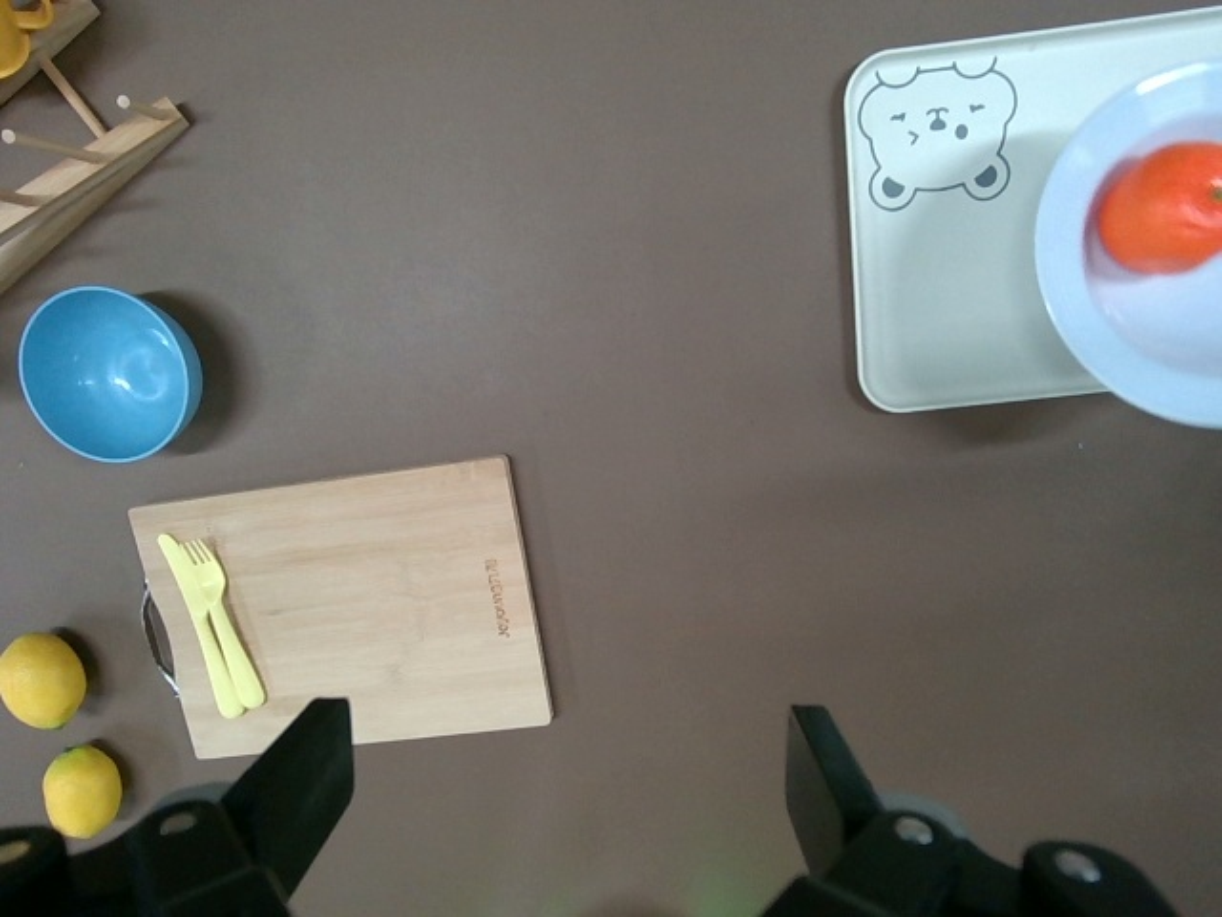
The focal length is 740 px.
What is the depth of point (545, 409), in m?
0.604
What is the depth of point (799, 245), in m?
0.571
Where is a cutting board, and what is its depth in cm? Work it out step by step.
Pixel: (356, 598)
Opposite edges: (167, 640), (532, 589)
Apparent span = √((532 - 167)² + (640 - 589)²) = 369 px
Real span ≈ 32.9 cm
Depth = focal length × real span / apparent span = 740 × 32.9 / 369 = 66.0 cm
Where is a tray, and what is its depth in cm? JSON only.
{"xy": [955, 325], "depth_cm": 57.4}
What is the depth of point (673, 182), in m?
0.567
